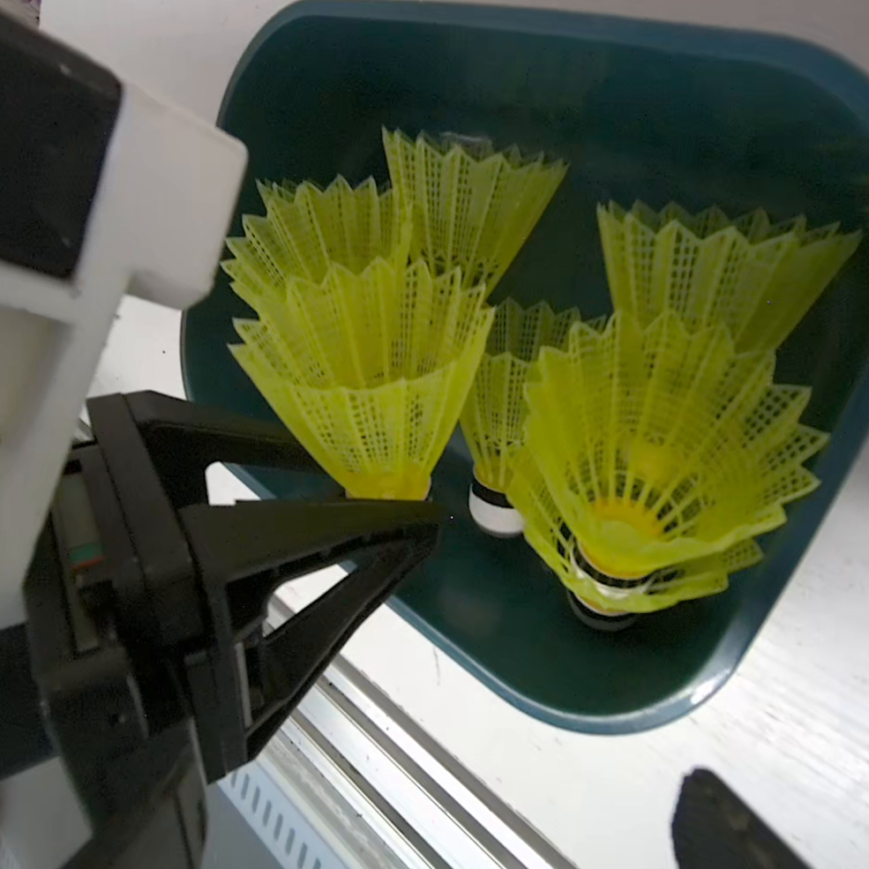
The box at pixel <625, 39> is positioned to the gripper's right.
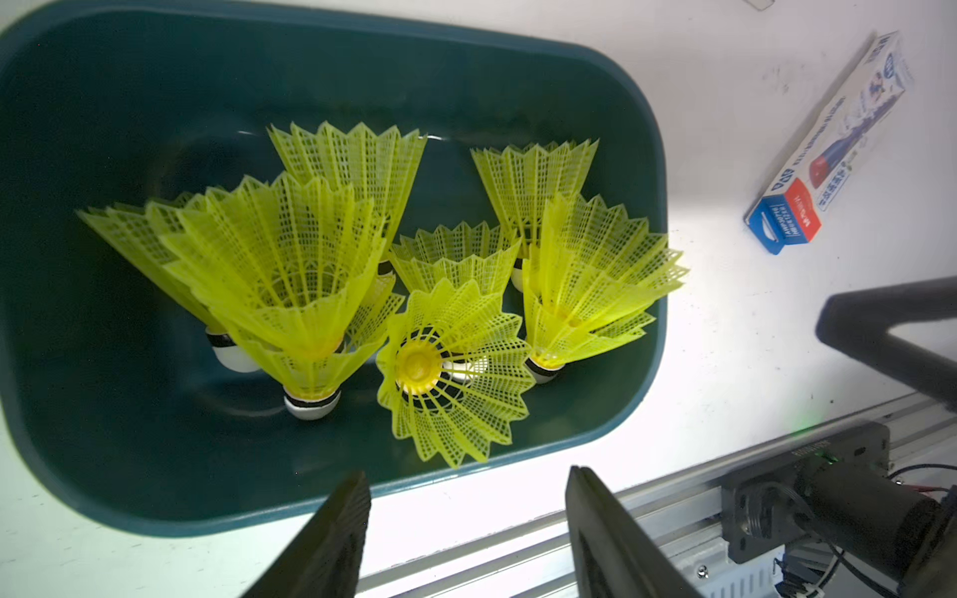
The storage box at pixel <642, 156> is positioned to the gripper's right.
